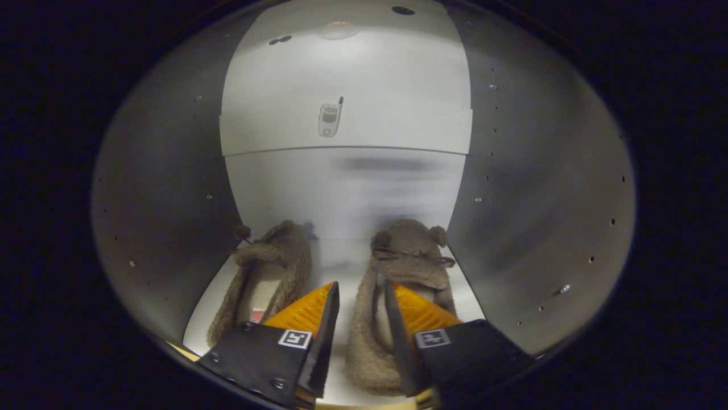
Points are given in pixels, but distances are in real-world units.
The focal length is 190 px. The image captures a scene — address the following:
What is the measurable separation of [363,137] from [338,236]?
0.585 feet

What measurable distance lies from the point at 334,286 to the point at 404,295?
2.10 inches

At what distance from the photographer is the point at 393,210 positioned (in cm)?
27.2

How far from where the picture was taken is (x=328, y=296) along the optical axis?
112 mm

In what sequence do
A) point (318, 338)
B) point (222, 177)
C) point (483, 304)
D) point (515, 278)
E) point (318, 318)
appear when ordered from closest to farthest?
point (318, 338) → point (318, 318) → point (515, 278) → point (483, 304) → point (222, 177)

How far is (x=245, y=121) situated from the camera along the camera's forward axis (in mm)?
189

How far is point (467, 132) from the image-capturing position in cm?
20.4

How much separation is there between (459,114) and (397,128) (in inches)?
3.56

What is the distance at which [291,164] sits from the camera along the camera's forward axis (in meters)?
0.230

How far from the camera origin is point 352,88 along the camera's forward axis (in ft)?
0.585

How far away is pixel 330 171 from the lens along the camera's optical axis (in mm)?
239

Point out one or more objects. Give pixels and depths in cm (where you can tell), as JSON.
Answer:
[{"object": "lighter band", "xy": [398, 128]}, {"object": "white shelf", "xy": [341, 259], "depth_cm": 25.7}, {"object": "white back panel", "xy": [347, 188], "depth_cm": 25.2}]

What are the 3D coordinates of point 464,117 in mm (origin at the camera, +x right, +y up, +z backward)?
(127, 144, -194)

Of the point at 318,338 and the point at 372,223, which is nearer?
the point at 318,338

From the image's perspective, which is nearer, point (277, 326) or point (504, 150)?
point (277, 326)

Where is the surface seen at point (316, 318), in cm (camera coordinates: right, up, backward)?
(-2.9, -6.8, -8.5)

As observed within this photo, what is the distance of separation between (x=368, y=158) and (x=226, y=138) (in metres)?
0.223

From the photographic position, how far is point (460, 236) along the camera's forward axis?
9.69 inches
